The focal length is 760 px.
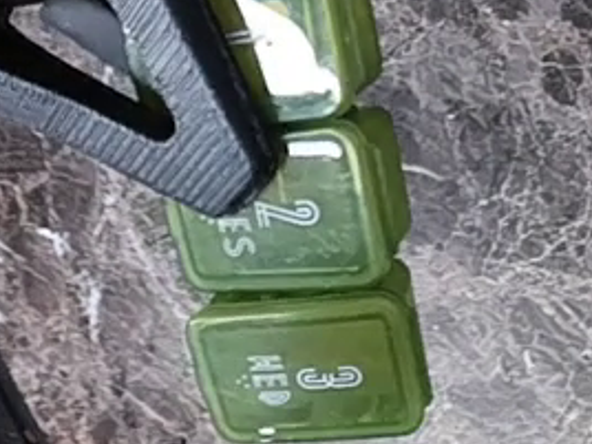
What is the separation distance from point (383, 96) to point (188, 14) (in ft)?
0.560

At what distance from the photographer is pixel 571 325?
0.750 ft

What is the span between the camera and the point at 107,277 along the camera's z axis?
36.0cm

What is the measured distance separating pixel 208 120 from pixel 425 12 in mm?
173

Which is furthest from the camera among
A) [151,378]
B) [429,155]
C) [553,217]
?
[151,378]

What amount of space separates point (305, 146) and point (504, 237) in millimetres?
142

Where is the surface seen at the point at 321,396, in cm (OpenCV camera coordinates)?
(0.4, 3.1, 13.4)

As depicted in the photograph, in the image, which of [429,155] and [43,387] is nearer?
[429,155]

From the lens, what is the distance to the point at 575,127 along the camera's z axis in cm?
23.2

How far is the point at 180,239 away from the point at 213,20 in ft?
0.135

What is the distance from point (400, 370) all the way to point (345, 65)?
53mm

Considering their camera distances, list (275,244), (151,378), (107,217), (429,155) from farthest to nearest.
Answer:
(107,217)
(151,378)
(429,155)
(275,244)

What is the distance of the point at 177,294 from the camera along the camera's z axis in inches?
13.00

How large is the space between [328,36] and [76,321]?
294mm

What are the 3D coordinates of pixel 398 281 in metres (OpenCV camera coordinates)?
(0.018, 0.010, 0.130)

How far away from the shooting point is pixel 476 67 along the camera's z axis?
0.833 feet

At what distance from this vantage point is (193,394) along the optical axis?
1.055 ft

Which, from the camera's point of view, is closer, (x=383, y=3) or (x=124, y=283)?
(x=383, y=3)

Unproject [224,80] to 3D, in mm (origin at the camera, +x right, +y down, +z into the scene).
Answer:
(-11, -22, 116)

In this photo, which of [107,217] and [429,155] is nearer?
[429,155]

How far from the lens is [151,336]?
1.110 feet

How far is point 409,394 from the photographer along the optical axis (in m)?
0.130

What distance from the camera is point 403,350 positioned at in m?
0.128
